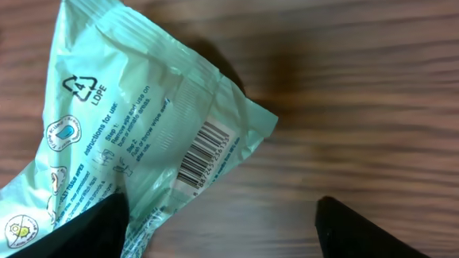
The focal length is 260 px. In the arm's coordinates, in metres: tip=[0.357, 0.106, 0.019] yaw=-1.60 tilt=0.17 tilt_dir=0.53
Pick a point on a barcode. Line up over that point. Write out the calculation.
Barcode: pixel (204, 156)
Where the gripper would land: (228, 170)
Error right in the picture ≈ -0.007 m
Error up in the picture ≈ 0.020 m
Picture right, in the arm's axes = (cos(yaw), sin(yaw)) = (cos(-1.60), sin(-1.60)) = (-0.029, -1.000)
Picture up, in the arm's axes = (-sin(yaw), cos(yaw)) = (1.000, -0.029)
Move = error right × picture right + error up × picture up = -0.007 × (-0.029, -1.000) + 0.020 × (1.000, -0.029) = (0.020, 0.006) m
Target = tip + move = (0.357, 0.106) + (0.020, 0.006) = (0.377, 0.112) m
Distance to move = √(0.020² + 0.006²) = 0.021 m
Lined up to begin with (within 0.02 m)? 0.021 ≥ 0.02, so no
